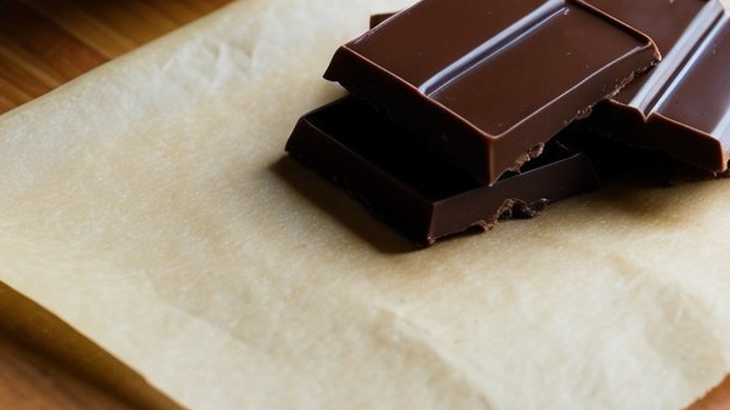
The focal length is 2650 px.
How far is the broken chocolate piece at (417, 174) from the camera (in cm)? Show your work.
Edges: (294, 127), (588, 190)
True span ≈ 8.3 cm
Apparent span = √((588 − 294)² + (190 − 127)²) = 301 px
Distance from the camera = focal length × true span ÷ apparent span = 2650 × 8.3 ÷ 301 = 73.1 cm
